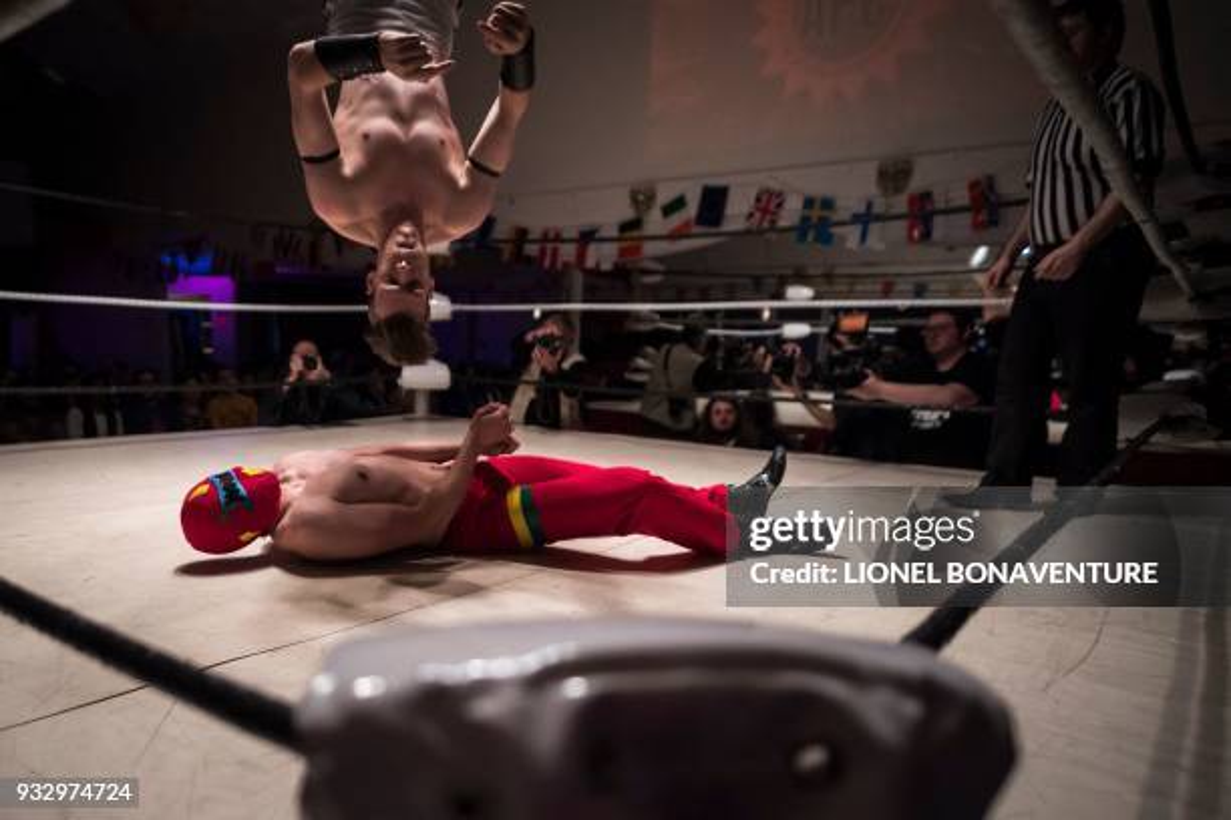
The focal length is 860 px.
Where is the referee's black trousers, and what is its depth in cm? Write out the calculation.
Location: (1083, 356)
Endpoints: (1022, 485), (1119, 230)
Size in the image = √((1119 - 1022)² + (485 - 230)²) = 273 px
True size ≈ 85.3 cm
Distance = focal length × true size / size in the image = 860 × 85.3 / 273 = 268.7 cm
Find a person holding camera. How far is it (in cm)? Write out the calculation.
Location: (922, 404)
Endpoints: (853, 457), (980, 358)
Size in the image = √((980 - 853)² + (457 - 358)²) = 161 px
True size ≈ 80.7 cm
Distance = focal length × true size / size in the image = 860 × 80.7 / 161 = 431.1 cm
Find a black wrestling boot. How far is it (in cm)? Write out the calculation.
Location: (757, 491)
Endpoints: (737, 523), (785, 449)
Size in the image = √((785 - 737)² + (523 - 449)²) = 88 px
True size ≈ 30.2 cm
Distance = focal length × true size / size in the image = 860 × 30.2 / 88 = 295.1 cm
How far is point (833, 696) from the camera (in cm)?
94.8
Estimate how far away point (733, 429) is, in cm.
527.7
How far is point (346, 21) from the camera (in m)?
3.281
